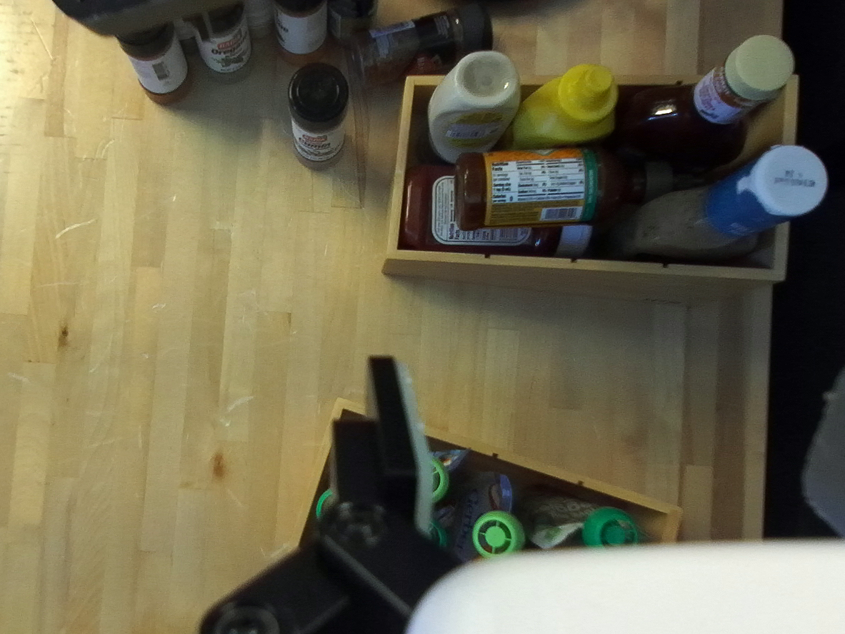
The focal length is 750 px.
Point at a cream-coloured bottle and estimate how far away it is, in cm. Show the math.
Location: (473, 106)
Edge pixels: (441, 83), (505, 129)
Size in the image = sqrt((505 - 441)^2 + (129 - 83)^2) = 79 px
Actual size ≈ 5.7 cm
Distance = focal length * actual size / size in the image = 750 * 5.7 / 79 = 54.1 cm
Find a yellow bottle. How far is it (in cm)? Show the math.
Location: (563, 116)
Edge pixels: (518, 112), (616, 99)
Size in the image = sqrt((616 - 518)^2 + (112 - 99)^2) = 99 px
Actual size ≈ 6.7 cm
Distance = focal length * actual size / size in the image = 750 * 6.7 / 99 = 50.8 cm
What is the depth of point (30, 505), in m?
0.64
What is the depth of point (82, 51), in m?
0.66
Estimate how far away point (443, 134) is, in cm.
55.8
